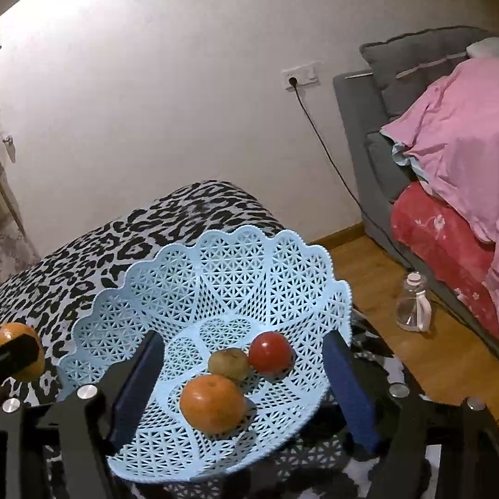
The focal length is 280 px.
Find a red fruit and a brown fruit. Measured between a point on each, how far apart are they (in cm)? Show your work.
Red fruit: pixel (269, 351), depth ≈ 17.8 cm
Brown fruit: pixel (227, 362), depth ≈ 18.0 cm
Gap across the image ≈ 2.8 cm
Depth gap = 18.0 − 17.8 = 0.2 cm
Distance = √(gap across the image² + depth gap²) = √(2.8² + 0.2²) = 2.8 cm
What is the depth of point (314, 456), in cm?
12.8
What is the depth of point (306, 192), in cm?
134.2
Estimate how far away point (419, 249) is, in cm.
97.5
